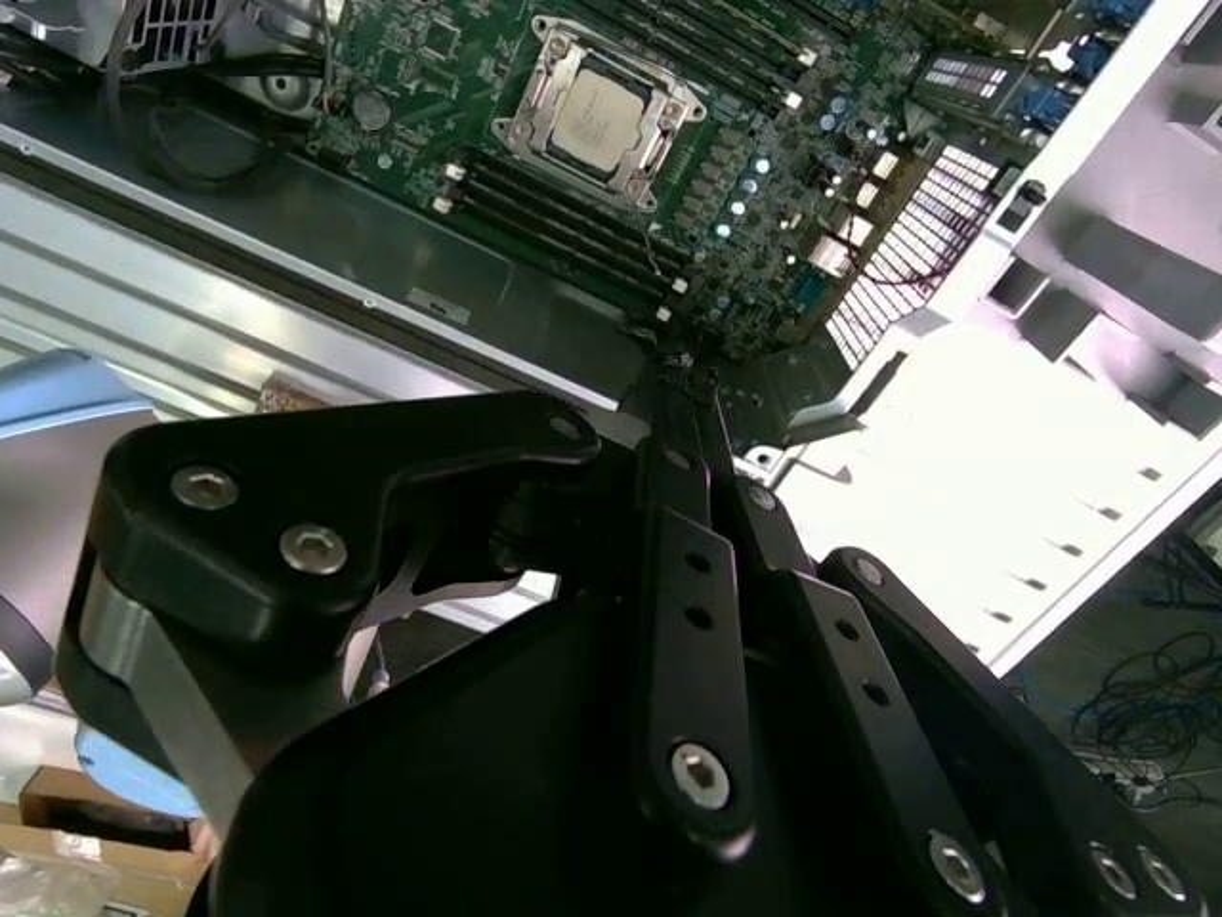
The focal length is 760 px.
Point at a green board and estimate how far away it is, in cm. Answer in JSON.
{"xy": [722, 247], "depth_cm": 44.8}
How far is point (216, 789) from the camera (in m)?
0.068
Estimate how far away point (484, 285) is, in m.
0.405
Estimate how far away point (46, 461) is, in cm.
31.7
